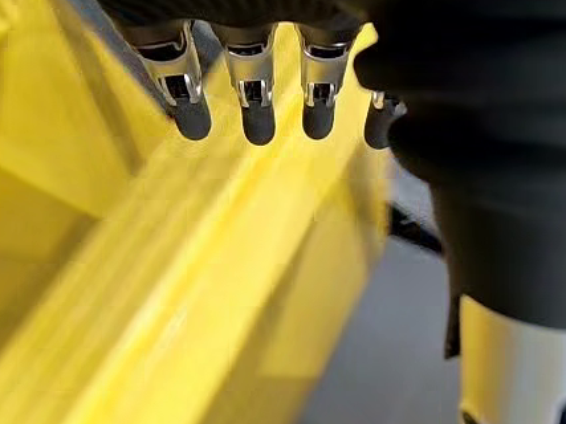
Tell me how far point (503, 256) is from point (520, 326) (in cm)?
1.2

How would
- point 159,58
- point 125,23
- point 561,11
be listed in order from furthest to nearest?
point 159,58, point 125,23, point 561,11

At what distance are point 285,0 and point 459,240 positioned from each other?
54 mm

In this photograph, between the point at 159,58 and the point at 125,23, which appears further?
the point at 159,58

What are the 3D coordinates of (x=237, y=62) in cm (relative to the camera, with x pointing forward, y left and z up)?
(14.6, 1.6, 5.2)

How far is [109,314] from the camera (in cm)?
19.3

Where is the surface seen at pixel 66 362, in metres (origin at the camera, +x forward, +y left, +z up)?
(0.189, 0.099, -0.069)

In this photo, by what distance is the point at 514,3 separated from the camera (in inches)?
1.80

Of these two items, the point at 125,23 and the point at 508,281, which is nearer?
the point at 508,281

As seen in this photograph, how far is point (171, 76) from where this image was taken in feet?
0.458

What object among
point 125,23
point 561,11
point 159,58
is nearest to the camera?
point 561,11

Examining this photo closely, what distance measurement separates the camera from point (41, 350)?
19.5 centimetres

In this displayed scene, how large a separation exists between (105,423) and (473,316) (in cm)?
18.4

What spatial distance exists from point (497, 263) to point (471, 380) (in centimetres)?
2.7

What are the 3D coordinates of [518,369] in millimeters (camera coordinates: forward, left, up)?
(65, -37, -25)

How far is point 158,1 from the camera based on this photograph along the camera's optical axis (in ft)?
0.287

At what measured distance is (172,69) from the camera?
136 millimetres

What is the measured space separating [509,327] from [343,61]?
113mm

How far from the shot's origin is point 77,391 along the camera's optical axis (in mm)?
182

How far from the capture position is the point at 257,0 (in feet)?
0.265

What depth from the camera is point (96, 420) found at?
0.184 m
